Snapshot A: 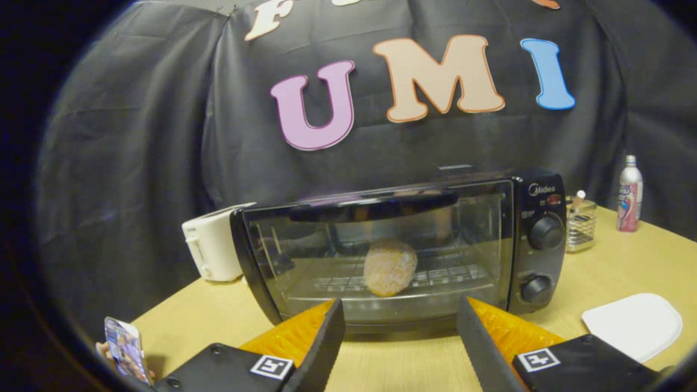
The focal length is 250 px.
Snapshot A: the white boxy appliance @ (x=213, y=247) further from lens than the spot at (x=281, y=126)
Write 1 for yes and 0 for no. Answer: 0
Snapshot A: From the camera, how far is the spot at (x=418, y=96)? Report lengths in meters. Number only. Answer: 0.63
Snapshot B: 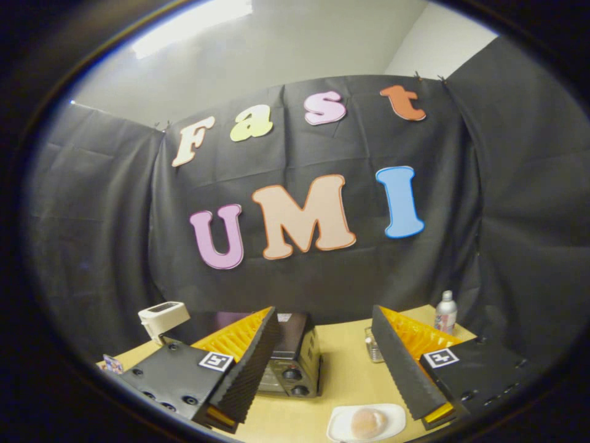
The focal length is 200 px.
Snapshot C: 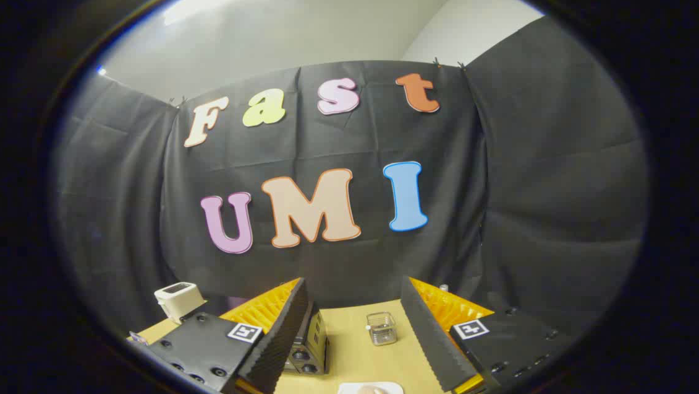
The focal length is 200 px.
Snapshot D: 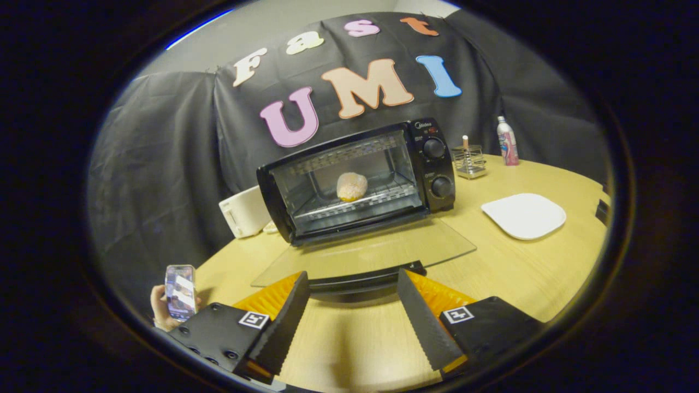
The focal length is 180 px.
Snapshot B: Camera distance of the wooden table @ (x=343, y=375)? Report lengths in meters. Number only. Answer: 0.36
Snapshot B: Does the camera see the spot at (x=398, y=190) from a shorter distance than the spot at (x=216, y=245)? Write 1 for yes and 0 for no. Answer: 1
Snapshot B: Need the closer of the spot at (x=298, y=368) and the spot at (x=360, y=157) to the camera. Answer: spot at (x=298, y=368)
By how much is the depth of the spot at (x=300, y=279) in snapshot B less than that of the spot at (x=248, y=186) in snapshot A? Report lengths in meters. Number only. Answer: 0.12
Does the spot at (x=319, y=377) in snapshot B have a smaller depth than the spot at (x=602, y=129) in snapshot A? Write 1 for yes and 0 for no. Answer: 1
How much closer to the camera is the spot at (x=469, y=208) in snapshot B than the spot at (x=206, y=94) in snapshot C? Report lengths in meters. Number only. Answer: 0.26
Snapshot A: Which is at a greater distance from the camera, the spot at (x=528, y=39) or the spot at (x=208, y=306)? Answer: spot at (x=528, y=39)
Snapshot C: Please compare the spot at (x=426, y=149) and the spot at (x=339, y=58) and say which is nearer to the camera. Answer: spot at (x=426, y=149)
